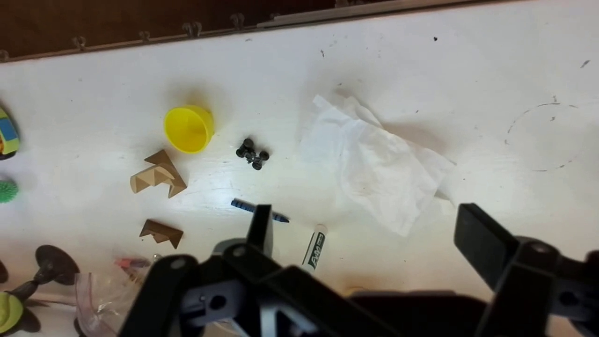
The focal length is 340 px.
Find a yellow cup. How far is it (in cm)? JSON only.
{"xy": [188, 128], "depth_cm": 42.9}
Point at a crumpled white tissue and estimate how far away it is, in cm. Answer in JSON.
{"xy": [379, 168], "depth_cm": 42.1}
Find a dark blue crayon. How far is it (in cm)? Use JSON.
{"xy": [241, 204], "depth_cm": 49.6}
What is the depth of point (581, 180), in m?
0.38
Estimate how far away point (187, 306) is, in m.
0.10
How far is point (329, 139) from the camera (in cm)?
42.0
